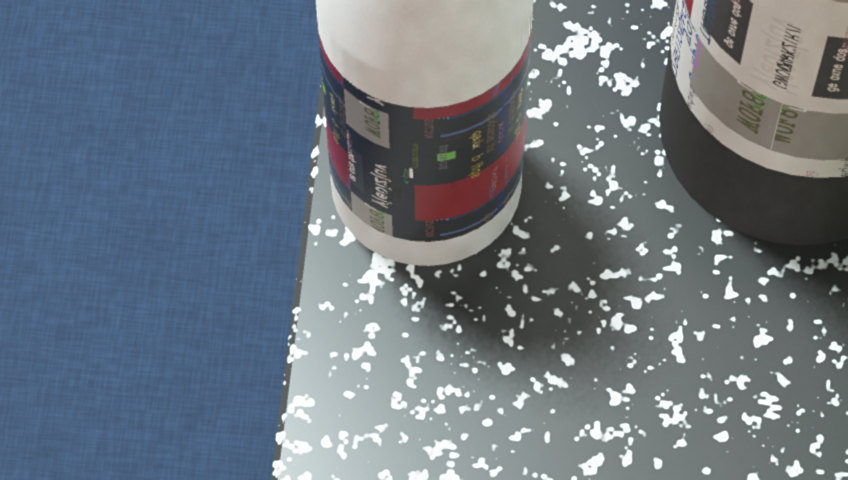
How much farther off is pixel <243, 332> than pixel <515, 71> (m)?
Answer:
0.963 m
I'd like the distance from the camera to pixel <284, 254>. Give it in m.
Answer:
1.603 m
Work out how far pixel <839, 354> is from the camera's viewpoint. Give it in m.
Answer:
0.675 m
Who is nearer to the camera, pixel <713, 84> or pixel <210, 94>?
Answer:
pixel <713, 84>
